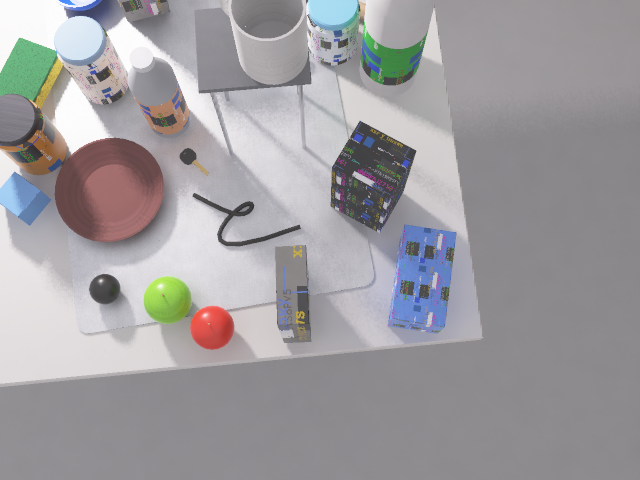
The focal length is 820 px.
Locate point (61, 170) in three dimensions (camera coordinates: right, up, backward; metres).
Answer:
(-0.375, 0.101, -1.190)

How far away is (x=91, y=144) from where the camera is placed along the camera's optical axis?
1199 millimetres

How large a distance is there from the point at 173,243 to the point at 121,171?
135mm

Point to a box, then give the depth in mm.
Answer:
(422,279), 1100 mm

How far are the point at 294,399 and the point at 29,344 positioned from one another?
3.238 feet

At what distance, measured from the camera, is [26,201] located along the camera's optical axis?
1.154 meters

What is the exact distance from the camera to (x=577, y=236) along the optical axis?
214.3cm

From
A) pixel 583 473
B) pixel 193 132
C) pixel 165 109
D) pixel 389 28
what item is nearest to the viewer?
pixel 389 28

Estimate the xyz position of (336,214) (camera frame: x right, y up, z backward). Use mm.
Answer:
(24, 37, -1196)

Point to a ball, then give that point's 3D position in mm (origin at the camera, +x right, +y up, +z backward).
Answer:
(104, 289), at (-296, -68, -1128)

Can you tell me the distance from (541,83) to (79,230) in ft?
4.902

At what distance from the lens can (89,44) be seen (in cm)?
110.7

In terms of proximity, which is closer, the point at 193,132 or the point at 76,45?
the point at 76,45

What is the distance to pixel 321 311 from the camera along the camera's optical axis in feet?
3.821

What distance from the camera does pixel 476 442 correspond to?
201.9 centimetres

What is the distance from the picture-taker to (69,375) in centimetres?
114.4

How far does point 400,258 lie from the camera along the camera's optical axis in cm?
110.7

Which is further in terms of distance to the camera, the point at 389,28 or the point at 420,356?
the point at 420,356

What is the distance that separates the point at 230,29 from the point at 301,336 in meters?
0.403
